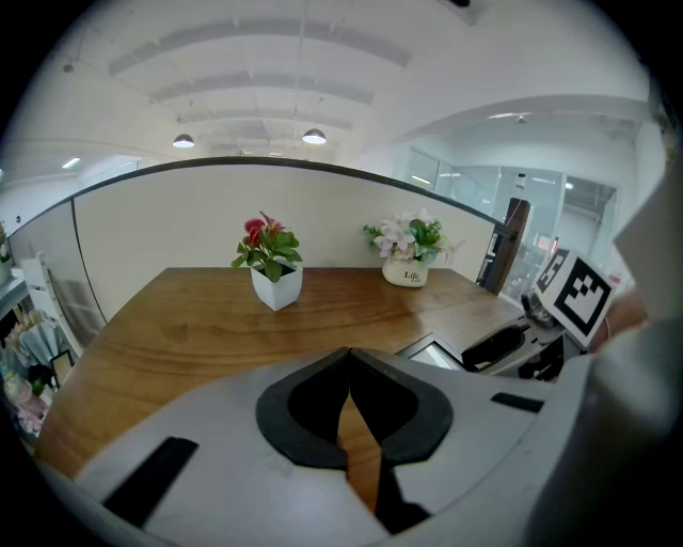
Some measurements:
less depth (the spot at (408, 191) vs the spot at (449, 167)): the spot at (408, 191)
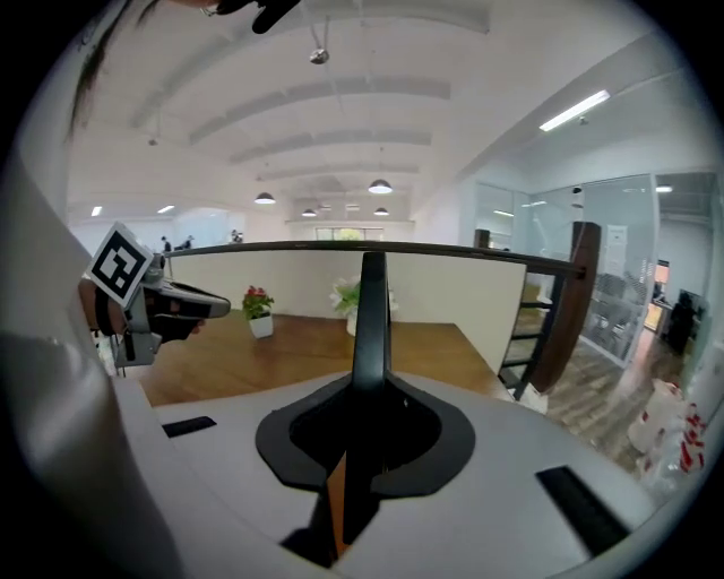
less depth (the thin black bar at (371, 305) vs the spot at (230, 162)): the thin black bar at (371, 305)
